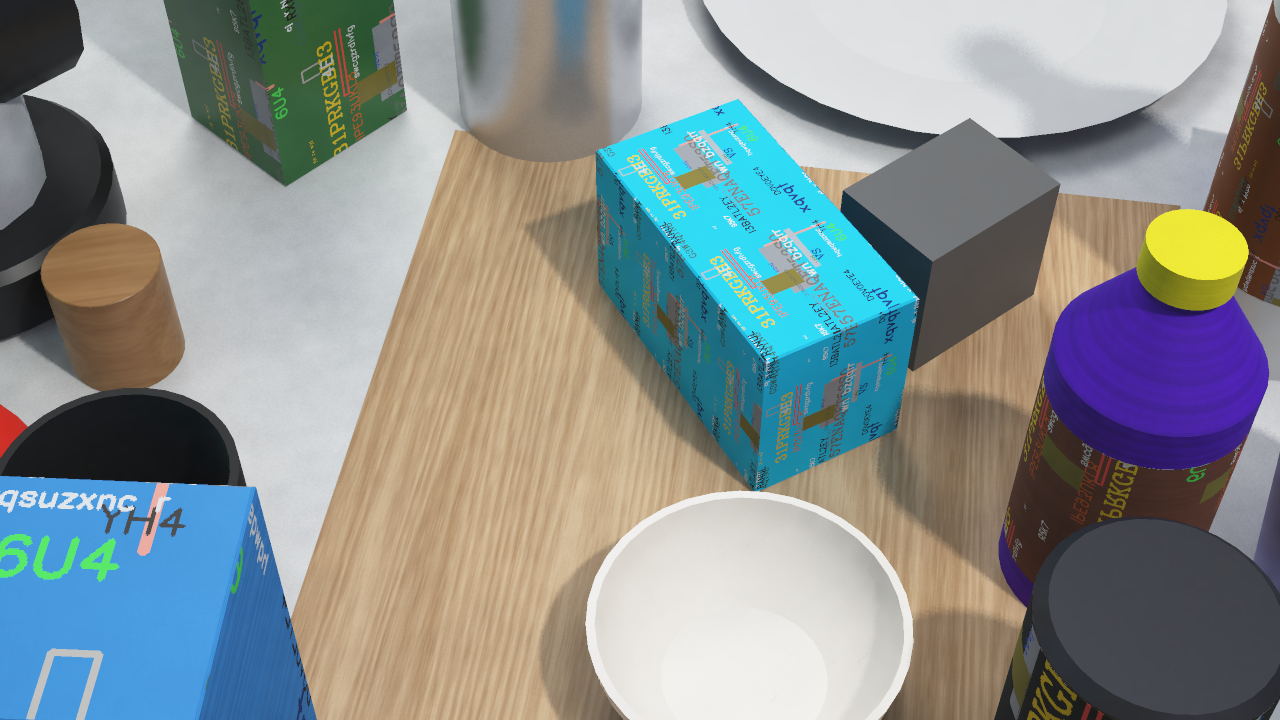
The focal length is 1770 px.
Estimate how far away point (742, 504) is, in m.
0.620
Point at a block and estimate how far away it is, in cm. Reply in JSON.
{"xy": [957, 230], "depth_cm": 67.3}
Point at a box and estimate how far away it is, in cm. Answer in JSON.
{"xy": [752, 292], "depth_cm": 63.4}
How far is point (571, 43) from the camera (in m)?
0.743
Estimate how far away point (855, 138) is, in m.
0.803
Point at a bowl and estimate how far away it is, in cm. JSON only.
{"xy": [748, 615], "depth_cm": 62.7}
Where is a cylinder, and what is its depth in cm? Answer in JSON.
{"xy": [114, 306], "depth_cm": 66.6}
